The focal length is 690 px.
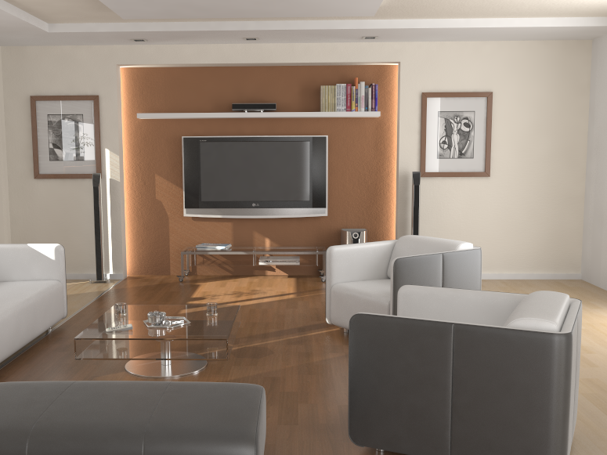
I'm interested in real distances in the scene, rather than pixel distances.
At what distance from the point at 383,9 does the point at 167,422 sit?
4.51m

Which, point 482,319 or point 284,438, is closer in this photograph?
point 284,438

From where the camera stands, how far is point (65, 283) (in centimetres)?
546

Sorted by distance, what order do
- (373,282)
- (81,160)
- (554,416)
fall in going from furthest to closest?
1. (81,160)
2. (373,282)
3. (554,416)

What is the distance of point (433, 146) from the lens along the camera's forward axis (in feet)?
24.4

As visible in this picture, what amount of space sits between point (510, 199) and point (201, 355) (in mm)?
4573

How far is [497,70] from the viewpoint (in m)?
7.37

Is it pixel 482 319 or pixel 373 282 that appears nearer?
pixel 482 319

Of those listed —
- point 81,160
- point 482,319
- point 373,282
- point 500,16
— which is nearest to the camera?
point 482,319

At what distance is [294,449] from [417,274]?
6.37 ft

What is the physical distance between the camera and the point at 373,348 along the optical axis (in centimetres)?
305

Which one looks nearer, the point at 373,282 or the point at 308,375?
the point at 308,375

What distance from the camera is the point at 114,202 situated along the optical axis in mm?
7477

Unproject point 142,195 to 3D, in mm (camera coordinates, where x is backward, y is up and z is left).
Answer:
(-7723, 360, 1800)

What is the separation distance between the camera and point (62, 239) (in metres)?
7.52

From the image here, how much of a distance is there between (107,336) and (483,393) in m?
2.22

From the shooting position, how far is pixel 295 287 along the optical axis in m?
7.09

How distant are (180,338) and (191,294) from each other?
276 centimetres

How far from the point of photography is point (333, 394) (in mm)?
3943

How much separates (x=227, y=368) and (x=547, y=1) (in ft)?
13.0

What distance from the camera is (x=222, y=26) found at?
256 inches

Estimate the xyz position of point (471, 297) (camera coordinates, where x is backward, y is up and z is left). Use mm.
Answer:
(-3561, -359, -854)

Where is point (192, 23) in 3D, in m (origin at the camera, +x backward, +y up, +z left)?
(-6.51, 1.91, 1.04)
